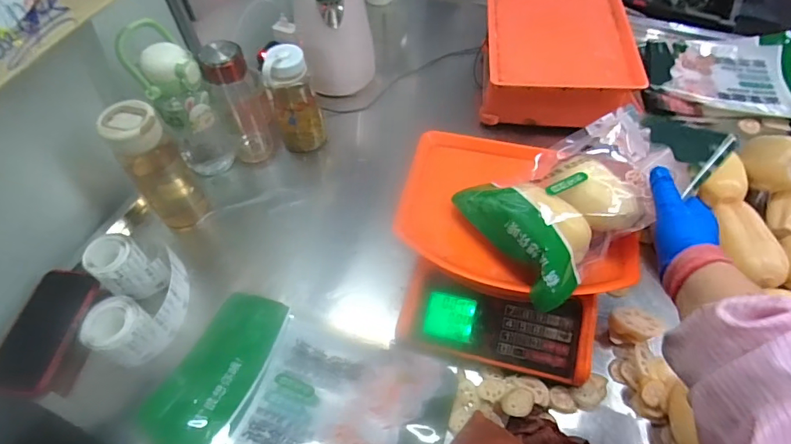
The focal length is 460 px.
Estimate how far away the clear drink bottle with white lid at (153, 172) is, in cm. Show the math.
Opposite edges: (114, 103), (197, 224)
Actual size ≈ 21.3 cm
Apparent size = √((197 − 114)² + (224 − 103)²) = 147 px
Distance from the camera = focal length × actual size / apparent size = 460 × 21.3 / 147 = 66.7 cm
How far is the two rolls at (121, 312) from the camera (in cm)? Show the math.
Opposite edges: (125, 234), (125, 367)
Actual size ≈ 18.0 cm
Apparent size = 367 − 234 = 133 px
Distance from the camera = focal length × actual size / apparent size = 460 × 18.0 / 133 = 62.3 cm
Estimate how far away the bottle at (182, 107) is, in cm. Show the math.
Opposite edges: (131, 23), (228, 170)
Actual size ≈ 26.9 cm
Apparent size = √((228 − 131)² + (170 − 23)²) = 176 px
Distance from the camera = focal length × actual size / apparent size = 460 × 26.9 / 176 = 70.3 cm
